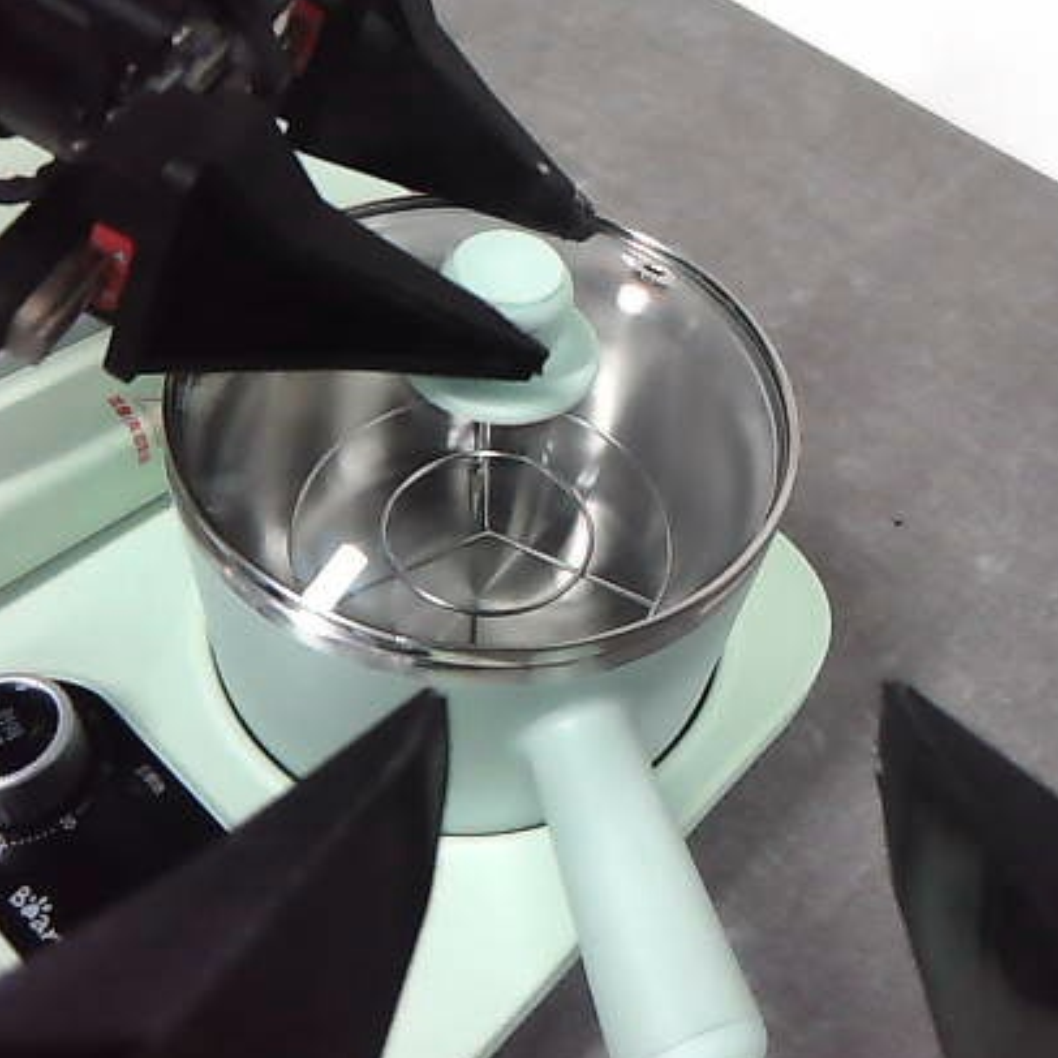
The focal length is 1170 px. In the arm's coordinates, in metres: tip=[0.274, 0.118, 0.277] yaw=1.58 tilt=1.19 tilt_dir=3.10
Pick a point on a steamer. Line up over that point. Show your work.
Steamer: pixel (491, 522)
Spot straight below the gripper: below the picture
Offset right in the picture ≈ -0.029 m
Offset up in the picture ≈ 0.164 m
Picture right, in the arm's axes = (cos(yaw), sin(yaw)) = (cos(1.58), sin(1.58)) = (-0.009, 1.000)
Picture up, in the arm's axes = (-sin(yaw), cos(yaw)) = (-1.000, -0.009)
Move = offset right * picture right + offset up * picture up = -0.029 * (-0.009, 1.000) + 0.164 * (-1.000, -0.009) = (-0.164, -0.030) m
Goal = tip + move = (0.274, 0.118) + (-0.164, -0.030) = (0.110, 0.088) m
Length of the move = sqrt((-0.164)^2 + (-0.030)^2) = 0.167 m
Already lined up (within 0.02 m)? 0.167 >= 0.02, so no
